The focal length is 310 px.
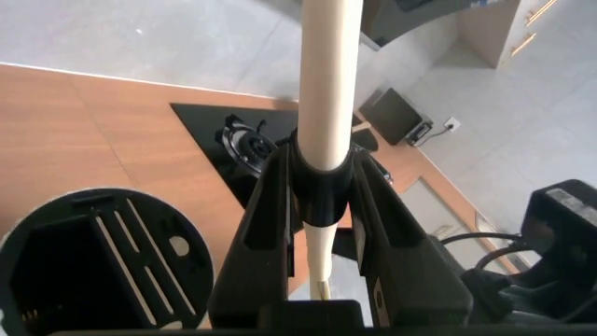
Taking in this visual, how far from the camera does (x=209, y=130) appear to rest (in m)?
0.75

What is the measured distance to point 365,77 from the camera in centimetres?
141.8

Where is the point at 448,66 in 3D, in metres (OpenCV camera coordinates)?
(0.873, -0.597, 1.761)

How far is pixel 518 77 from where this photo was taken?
1593 mm

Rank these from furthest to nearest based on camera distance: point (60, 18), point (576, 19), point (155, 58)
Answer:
point (576, 19) → point (155, 58) → point (60, 18)

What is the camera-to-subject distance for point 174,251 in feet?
0.79

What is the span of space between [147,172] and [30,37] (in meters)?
0.28

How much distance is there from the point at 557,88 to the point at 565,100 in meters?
0.07

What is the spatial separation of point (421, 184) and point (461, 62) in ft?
2.59

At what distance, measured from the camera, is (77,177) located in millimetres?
439

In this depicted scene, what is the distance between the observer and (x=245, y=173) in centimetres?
72.0

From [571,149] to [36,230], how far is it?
2.03 m

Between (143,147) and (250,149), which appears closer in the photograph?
(143,147)

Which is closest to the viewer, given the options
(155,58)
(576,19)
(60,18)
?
(60,18)

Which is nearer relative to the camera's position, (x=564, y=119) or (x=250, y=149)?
(x=250, y=149)

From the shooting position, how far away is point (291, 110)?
115.9 cm

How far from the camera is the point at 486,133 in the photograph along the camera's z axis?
1.70 meters

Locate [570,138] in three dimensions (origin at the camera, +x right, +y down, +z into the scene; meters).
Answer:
(1.363, -0.154, 1.508)

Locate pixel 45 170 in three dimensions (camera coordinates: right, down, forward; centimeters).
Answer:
(-34.7, 0.1, 41.5)

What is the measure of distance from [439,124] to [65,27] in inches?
70.85

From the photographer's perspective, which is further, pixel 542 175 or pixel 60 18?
pixel 542 175

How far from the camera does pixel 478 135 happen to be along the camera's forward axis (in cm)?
172.0

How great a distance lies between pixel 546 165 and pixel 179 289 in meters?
1.94
